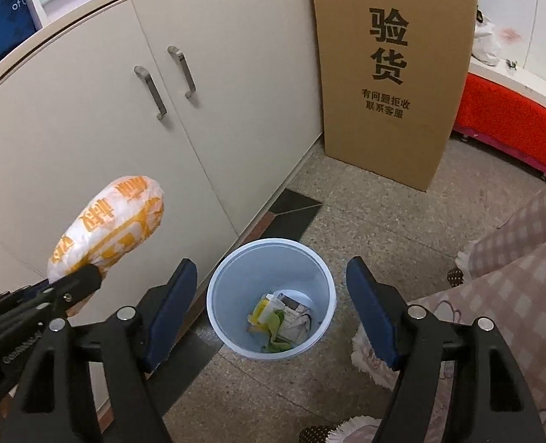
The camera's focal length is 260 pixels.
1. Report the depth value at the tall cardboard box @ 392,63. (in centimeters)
54.6 centimeters
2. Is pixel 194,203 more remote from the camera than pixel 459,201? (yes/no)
no
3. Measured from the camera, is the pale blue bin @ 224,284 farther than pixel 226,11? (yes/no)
yes
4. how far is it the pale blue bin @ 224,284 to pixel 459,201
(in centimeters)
85.0 centimeters
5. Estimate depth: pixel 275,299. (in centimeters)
66.3 centimeters
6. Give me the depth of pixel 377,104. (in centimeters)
68.2 centimeters
